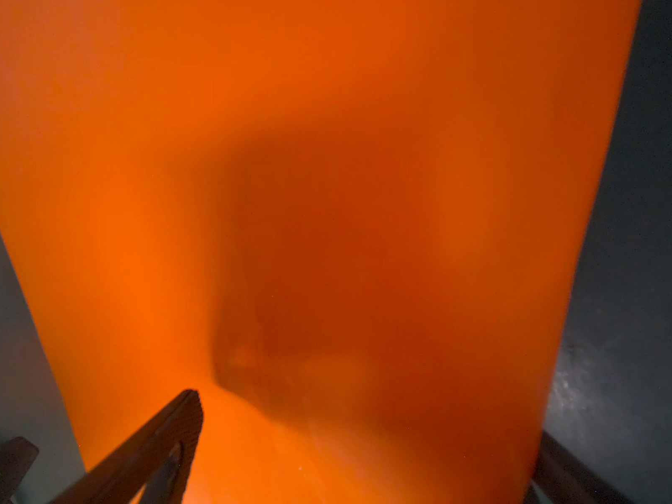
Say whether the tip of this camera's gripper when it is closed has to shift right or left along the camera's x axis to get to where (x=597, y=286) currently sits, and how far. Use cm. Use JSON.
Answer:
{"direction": "right", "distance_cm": 9.3}

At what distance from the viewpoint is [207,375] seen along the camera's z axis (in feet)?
0.39

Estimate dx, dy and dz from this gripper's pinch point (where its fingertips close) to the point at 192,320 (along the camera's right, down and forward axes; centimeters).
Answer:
(-5.5, -2.2, 1.8)

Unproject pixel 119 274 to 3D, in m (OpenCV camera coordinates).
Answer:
(-0.089, 0.008, 0.114)

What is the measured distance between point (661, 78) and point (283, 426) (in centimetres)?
16.7

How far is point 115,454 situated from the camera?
0.216ft

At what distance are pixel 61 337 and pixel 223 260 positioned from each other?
10.0 centimetres

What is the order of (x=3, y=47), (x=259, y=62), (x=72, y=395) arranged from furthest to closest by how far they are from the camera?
(x=72, y=395)
(x=3, y=47)
(x=259, y=62)

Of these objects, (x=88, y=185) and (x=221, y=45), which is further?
(x=88, y=185)

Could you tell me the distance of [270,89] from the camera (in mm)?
83

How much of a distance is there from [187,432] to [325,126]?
9.6 centimetres

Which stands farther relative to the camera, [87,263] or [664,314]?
[87,263]

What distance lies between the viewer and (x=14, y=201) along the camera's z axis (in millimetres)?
116

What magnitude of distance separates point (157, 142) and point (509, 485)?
5.86 inches

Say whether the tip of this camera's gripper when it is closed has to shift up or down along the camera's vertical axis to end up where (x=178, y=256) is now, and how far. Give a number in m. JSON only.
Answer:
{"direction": "up", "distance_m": 0.047}

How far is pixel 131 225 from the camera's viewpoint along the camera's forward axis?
107mm

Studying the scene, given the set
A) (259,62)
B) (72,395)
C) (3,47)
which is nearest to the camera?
(259,62)

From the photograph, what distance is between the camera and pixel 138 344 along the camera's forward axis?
0.12 metres

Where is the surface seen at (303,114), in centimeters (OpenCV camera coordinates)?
(-1.0, -3.8, 8.3)

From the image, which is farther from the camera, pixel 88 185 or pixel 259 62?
pixel 88 185

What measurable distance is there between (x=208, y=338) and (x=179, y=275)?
27 millimetres

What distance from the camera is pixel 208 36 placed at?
0.08 meters

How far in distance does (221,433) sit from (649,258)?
0.557 ft

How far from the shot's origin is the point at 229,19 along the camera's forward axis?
0.261 feet

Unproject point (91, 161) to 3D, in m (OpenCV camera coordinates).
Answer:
(-0.093, -0.032, 0.104)

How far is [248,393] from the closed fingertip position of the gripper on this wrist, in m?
0.04

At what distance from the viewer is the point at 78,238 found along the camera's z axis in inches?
4.50
